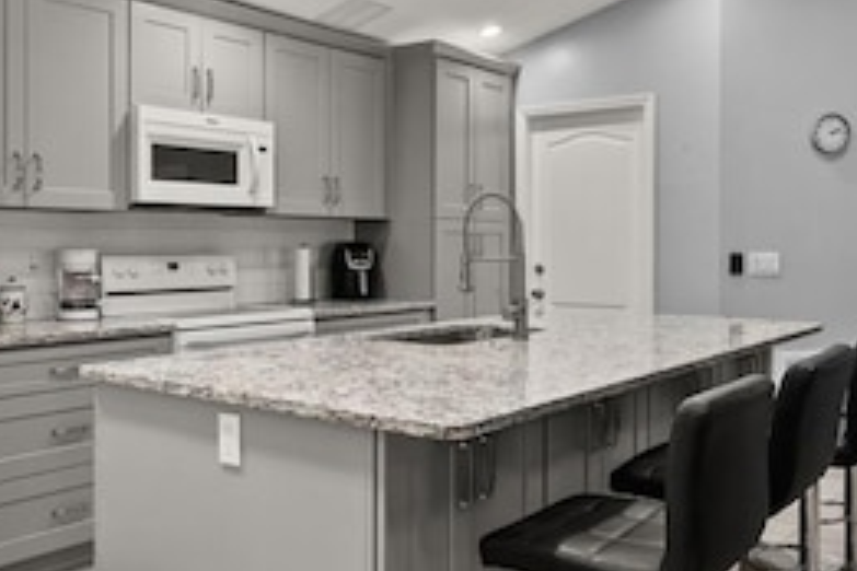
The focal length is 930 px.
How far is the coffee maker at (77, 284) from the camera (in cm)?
406.6
